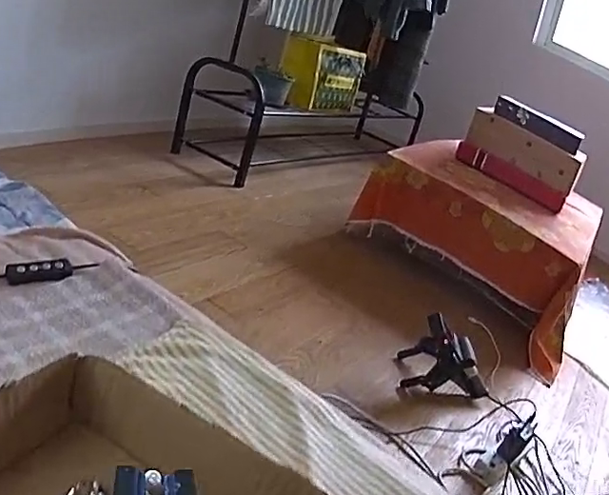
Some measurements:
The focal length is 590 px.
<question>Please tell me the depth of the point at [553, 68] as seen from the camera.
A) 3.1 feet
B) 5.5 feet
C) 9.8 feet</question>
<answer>C)</answer>
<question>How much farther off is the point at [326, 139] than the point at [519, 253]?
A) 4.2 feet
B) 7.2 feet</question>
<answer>A)</answer>
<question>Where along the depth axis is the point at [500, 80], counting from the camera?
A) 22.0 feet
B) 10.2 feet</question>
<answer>B)</answer>
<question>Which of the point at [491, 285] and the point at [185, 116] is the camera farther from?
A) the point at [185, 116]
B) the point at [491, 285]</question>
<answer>A)</answer>
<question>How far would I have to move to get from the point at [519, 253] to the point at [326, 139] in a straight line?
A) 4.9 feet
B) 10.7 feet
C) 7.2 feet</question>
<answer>A)</answer>
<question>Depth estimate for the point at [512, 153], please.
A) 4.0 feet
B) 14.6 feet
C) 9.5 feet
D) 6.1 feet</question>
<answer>D)</answer>
